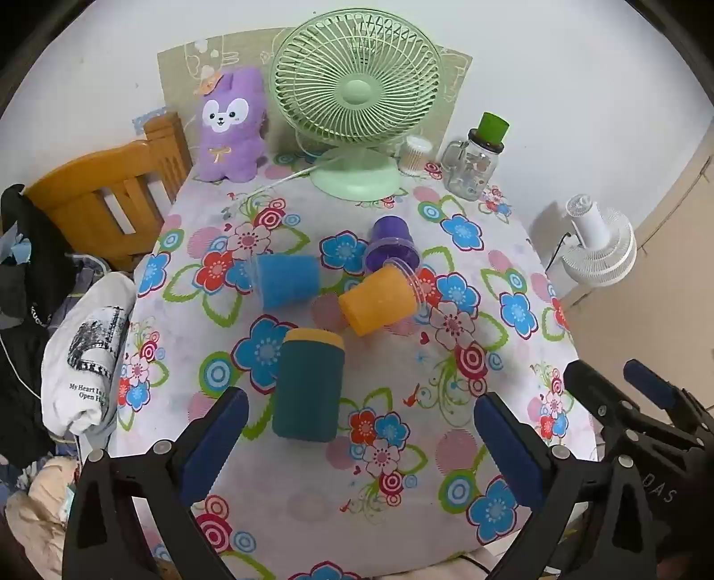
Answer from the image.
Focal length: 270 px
In the OpenGL convention, where the camera looks down the negative z axis, which object has the more negative z value, the green desk fan or the purple plush toy?
the purple plush toy
Pulling the purple plush toy to centre it in the picture: is the leading edge its left or right side?
right
Suppose a bug flipped the camera feed horizontally. Would the purple cup near (390, 240) then show up to the right or left of the purple plush toy?
left
If you slide a card upward over the picture from the bottom, which of the orange cup near (390, 295) or the green desk fan disappears sooner?
the orange cup
When a scanner sweeps this picture from top to bottom, does it reach the purple plush toy earlier than the blue cup near (284, 279)?
yes
